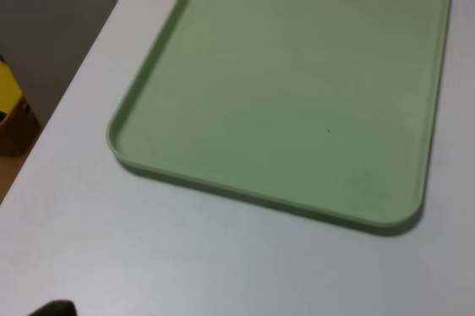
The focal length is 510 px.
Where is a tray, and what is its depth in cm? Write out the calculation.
Position in the image: (287, 93)
Edges: (135, 78), (433, 119)
Span in pixels = sqrt((433 - 135)^2 + (119 - 78)^2) = 301 px
True span: about 27.0 cm
Depth = focal length * true span / span in pixels = 510 * 27.0 / 301 = 45.7 cm
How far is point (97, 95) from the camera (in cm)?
47.4
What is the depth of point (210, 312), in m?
0.37
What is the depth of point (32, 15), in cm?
83.1
